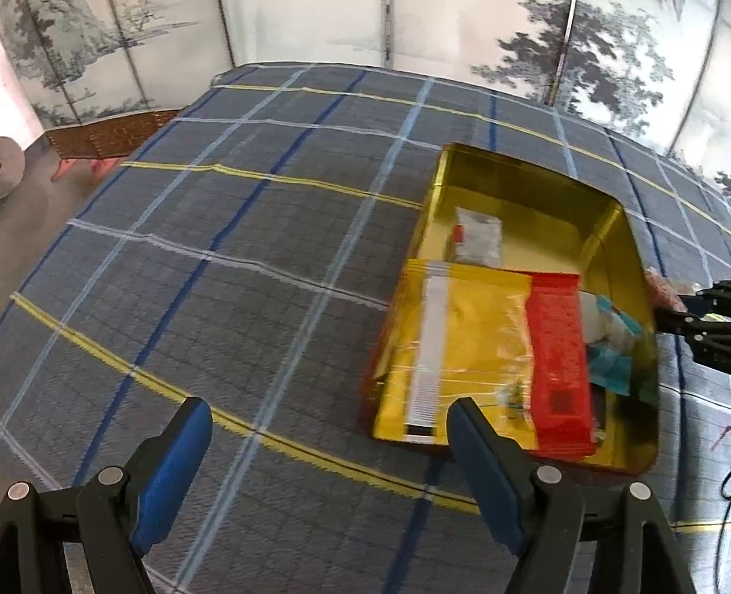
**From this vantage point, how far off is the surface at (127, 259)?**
26.2 centimetres

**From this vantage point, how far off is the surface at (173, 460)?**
7.2 centimetres

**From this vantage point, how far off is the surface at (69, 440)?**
16.8 centimetres

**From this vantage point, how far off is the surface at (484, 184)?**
29.7 centimetres

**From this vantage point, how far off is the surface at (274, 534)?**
15.4 centimetres

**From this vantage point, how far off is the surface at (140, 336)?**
21.9 centimetres

